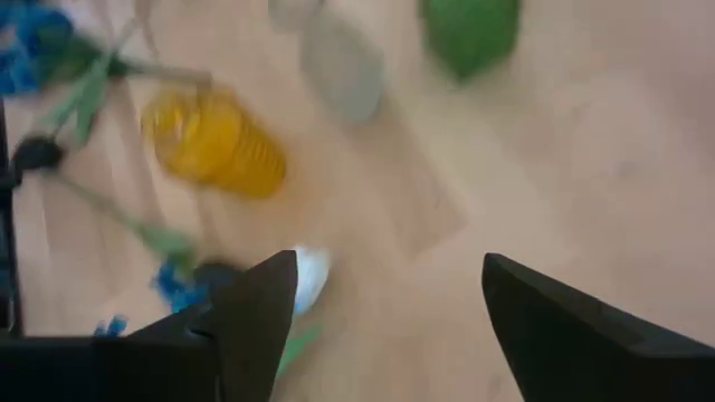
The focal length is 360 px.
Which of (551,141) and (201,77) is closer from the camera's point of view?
(551,141)

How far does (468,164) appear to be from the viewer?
0.257 metres

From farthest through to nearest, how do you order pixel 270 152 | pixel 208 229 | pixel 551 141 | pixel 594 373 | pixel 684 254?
pixel 208 229 > pixel 270 152 > pixel 551 141 > pixel 684 254 > pixel 594 373

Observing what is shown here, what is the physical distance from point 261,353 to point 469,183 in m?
0.209

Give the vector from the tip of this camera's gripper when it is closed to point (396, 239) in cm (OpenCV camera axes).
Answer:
(1.6, 0.8, 15.1)

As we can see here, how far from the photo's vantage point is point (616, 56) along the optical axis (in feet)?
0.800

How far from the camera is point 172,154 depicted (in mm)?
226

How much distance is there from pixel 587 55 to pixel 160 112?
0.291 meters

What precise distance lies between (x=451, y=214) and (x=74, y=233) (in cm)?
37.3

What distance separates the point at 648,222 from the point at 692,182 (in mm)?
34

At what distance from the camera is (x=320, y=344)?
0.259 metres

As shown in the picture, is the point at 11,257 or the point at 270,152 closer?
the point at 270,152

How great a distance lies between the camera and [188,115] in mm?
222

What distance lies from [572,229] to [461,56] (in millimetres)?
136

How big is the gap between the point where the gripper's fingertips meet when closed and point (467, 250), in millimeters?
149

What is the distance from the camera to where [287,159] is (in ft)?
1.003

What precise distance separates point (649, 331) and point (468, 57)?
0.750 ft

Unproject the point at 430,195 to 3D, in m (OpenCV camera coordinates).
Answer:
(0.051, -0.005, 0.261)

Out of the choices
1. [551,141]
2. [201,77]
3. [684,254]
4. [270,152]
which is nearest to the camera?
[684,254]

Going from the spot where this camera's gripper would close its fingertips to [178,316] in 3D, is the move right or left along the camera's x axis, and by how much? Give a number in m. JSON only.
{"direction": "left", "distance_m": 0.044}

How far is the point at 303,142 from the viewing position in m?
0.305

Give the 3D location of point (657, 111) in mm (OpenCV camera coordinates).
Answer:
(191, -59, 228)

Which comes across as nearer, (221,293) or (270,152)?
(221,293)

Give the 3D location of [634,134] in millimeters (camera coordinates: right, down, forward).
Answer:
(176, -44, 229)

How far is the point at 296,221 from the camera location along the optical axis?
28.9 centimetres

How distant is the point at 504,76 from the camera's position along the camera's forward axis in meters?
0.265

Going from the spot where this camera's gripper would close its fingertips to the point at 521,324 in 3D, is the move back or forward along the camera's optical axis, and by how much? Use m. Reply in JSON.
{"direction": "back", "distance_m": 0.023}
